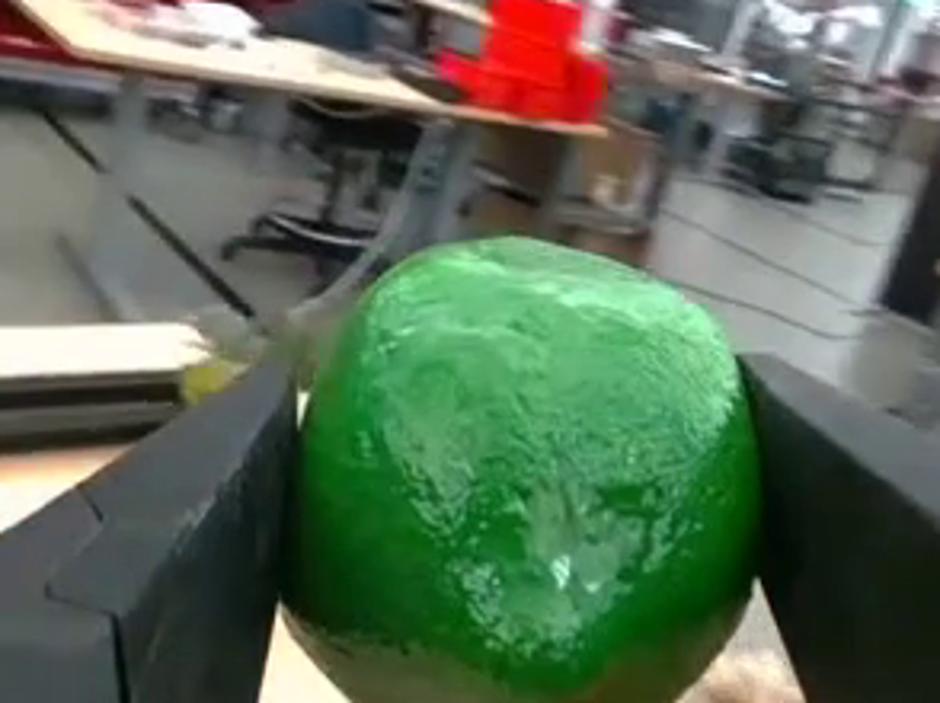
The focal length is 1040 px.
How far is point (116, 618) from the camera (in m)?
0.058
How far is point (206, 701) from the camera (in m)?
0.075
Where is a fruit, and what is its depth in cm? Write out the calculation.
Pixel: (525, 474)
Opposite edges: (299, 484), (757, 528)
Span in pixels = √((757 - 299)² + (528 - 484)²) = 460 px
Physical span ≈ 4.0 cm
Distance from the camera = focal length × physical span / span in pixels = 1040 × 4.0 / 460 = 9.0 cm
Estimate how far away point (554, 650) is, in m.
0.079
